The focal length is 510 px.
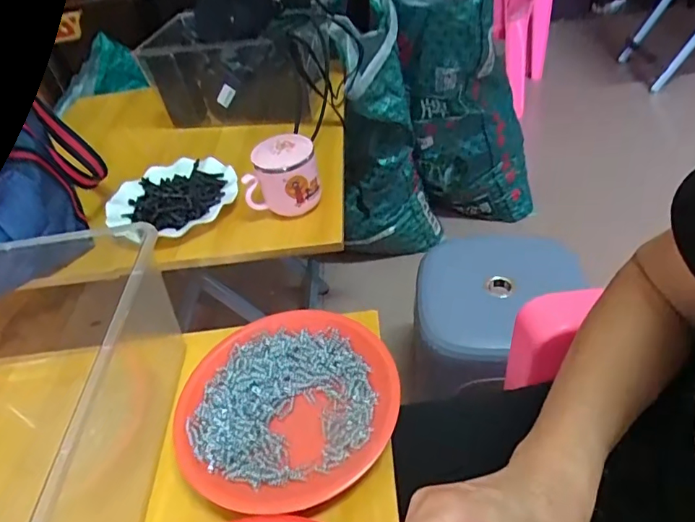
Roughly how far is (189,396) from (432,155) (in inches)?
37.40

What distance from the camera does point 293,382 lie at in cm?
47.6

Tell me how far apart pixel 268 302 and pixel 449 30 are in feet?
2.43

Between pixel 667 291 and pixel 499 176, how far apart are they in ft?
3.35

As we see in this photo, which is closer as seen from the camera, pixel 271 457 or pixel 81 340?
pixel 271 457

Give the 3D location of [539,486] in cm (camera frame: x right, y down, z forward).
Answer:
(9.8, 11.5, 26.0)

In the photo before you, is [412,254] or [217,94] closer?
[217,94]

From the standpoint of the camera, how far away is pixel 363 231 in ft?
4.12

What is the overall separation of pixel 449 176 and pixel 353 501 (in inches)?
40.15

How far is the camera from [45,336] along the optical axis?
629mm

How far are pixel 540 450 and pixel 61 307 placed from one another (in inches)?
23.17

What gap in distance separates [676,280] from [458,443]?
0.27 meters

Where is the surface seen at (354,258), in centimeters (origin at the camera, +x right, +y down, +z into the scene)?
(1.8, -0.7, 131.2)

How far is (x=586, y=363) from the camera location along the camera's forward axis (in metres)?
0.33

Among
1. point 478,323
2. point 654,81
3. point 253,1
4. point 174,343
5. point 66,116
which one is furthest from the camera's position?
point 654,81

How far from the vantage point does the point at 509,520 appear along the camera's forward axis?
24.5 cm

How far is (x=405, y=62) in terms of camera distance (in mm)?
1046

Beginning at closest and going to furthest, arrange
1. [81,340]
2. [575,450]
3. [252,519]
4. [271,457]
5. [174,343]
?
[575,450]
[252,519]
[271,457]
[174,343]
[81,340]

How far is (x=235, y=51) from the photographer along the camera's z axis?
951 millimetres

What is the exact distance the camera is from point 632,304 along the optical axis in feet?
1.17

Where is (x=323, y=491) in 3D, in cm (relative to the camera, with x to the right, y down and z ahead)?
(-1.8, 17.6, 38.9)

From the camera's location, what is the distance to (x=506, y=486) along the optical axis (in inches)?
10.19
